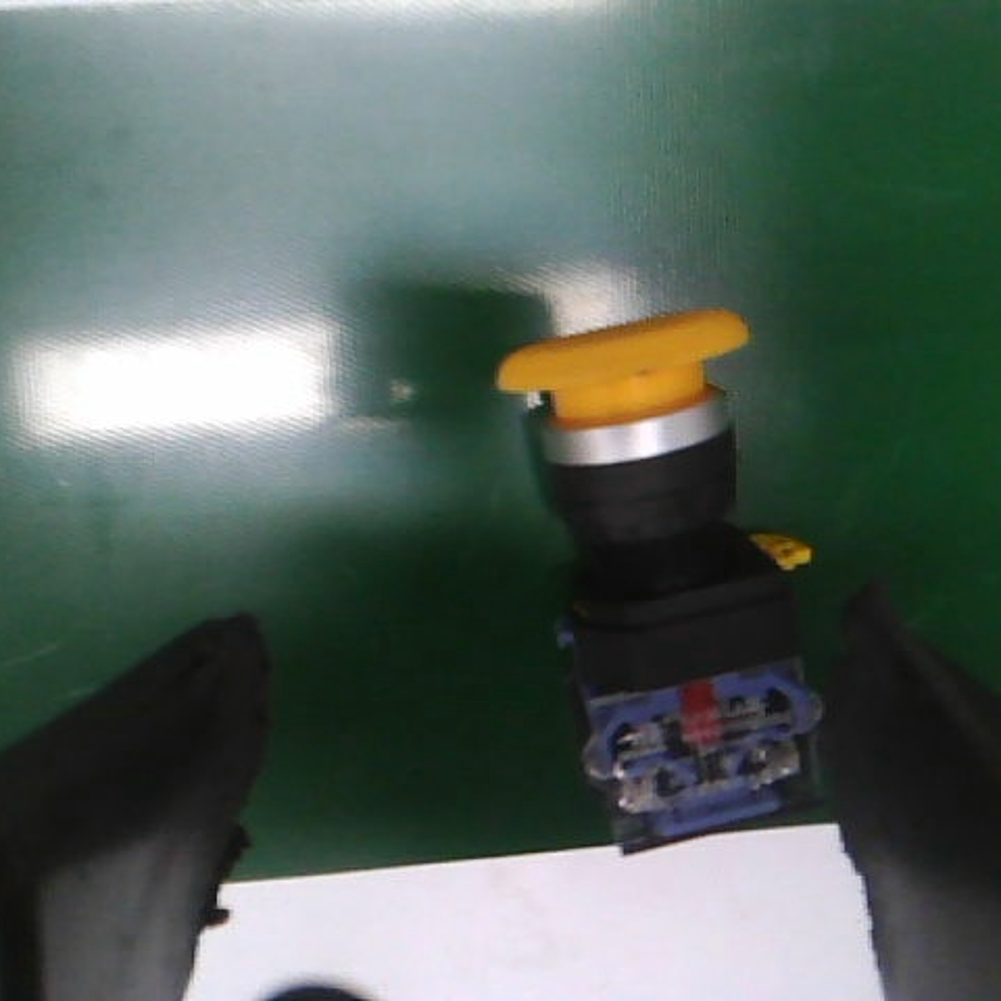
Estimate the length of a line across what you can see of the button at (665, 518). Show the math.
True span: about 7.8 cm
Opposite edges: (622, 324), (735, 829)
Span in the image = sqrt((735 - 622)^2 + (829 - 324)^2) = 517 px
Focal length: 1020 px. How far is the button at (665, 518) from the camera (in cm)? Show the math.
Depth = focal length * true span / span in the image = 1020 * 7.8 / 517 = 15.4 cm
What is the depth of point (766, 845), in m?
0.199
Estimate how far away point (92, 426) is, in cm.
17.0
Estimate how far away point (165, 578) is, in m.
0.173
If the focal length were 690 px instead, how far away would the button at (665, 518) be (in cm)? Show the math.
Depth = focal length * true span / span in the image = 690 * 7.8 / 517 = 10.4 cm
